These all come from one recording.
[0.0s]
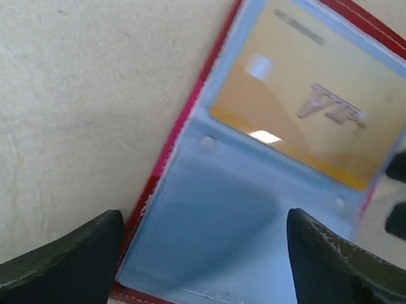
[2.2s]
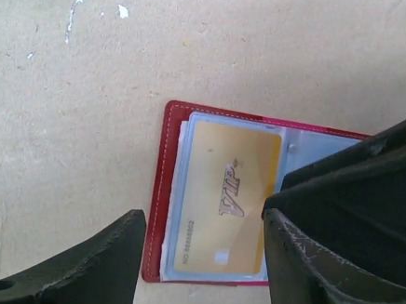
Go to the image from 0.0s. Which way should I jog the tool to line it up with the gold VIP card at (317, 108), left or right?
right
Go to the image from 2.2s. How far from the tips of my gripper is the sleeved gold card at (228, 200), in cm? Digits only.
7.0
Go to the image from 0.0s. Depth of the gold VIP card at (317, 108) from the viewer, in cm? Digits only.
15.6
